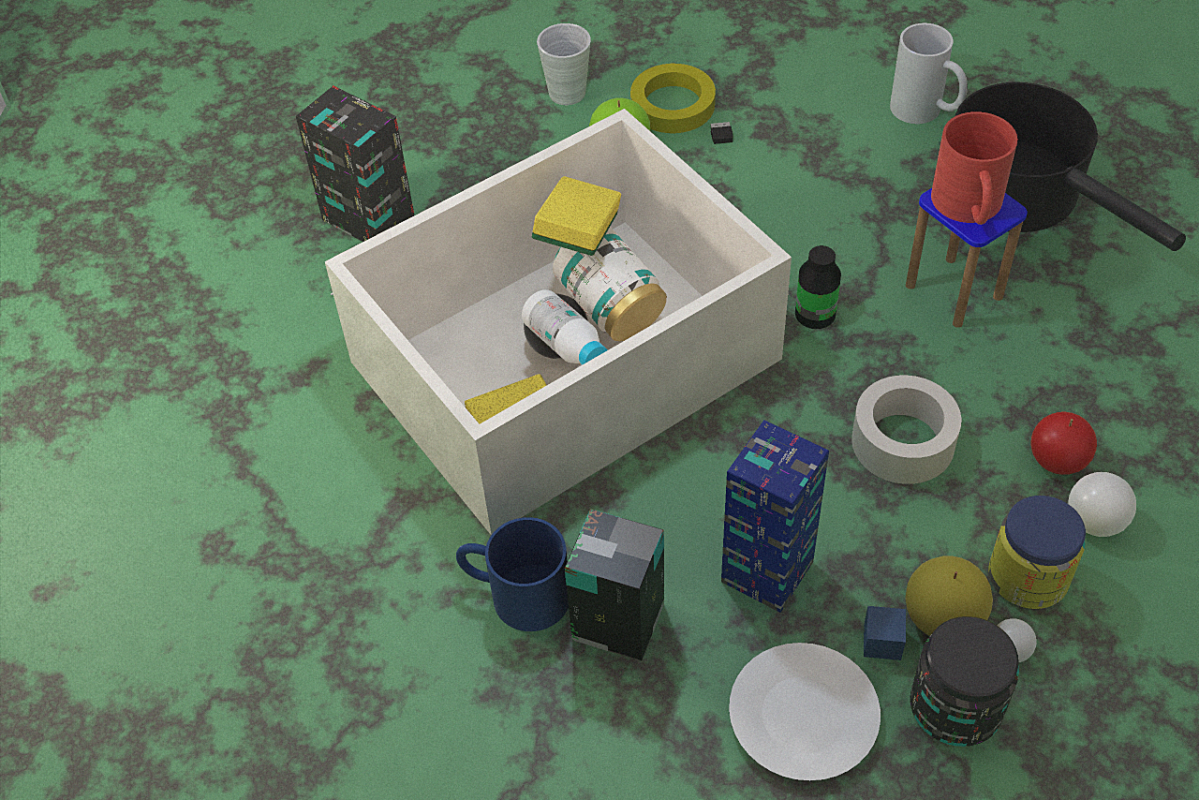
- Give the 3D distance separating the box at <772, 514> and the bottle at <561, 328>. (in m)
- around 0.34 m
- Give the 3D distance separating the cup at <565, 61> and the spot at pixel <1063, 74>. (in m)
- around 0.67 m
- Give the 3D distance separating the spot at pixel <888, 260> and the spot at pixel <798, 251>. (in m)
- around 0.11 m
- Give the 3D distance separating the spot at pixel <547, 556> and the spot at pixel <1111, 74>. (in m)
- around 1.06 m
